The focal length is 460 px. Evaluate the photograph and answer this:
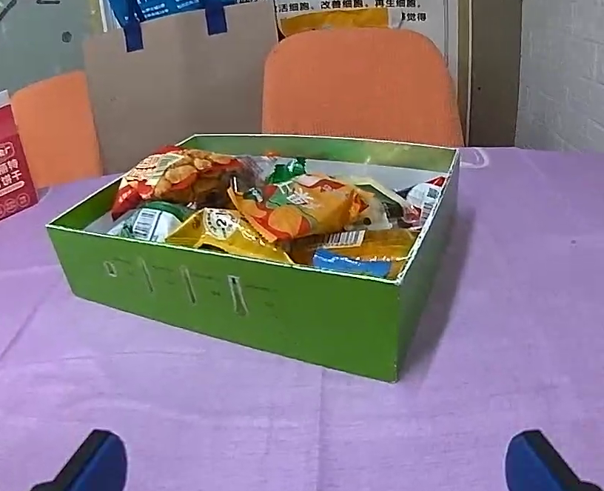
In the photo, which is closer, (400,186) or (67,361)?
(67,361)

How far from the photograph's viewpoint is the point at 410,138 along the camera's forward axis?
79.1cm

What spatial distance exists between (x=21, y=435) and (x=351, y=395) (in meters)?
0.20

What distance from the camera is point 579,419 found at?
0.20 meters

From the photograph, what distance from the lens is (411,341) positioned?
0.871ft

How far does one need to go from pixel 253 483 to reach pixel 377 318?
0.329 feet

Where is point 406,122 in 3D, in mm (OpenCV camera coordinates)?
(185, -224, 786)

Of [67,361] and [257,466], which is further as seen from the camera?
[67,361]

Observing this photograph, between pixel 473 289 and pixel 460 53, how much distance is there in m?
0.94

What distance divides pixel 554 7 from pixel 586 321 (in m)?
0.83

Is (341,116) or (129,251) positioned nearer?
(129,251)

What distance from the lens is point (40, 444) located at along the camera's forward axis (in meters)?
0.22

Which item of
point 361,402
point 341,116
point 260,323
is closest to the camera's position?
point 361,402

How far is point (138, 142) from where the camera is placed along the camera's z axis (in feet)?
3.05

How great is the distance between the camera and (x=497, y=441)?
19.6 centimetres

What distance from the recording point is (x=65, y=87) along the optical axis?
92.7 cm

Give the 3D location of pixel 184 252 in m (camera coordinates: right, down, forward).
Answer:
(-0.067, 0.003, 0.255)

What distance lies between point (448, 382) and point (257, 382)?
10.8 centimetres

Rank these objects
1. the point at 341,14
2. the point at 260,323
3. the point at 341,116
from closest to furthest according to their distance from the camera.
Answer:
1. the point at 260,323
2. the point at 341,116
3. the point at 341,14

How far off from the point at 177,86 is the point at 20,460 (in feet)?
2.67

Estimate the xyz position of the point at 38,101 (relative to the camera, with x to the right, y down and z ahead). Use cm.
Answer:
(-63.1, -36.6, 93.4)

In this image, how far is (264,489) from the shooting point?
189mm

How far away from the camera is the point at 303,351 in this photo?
256 mm
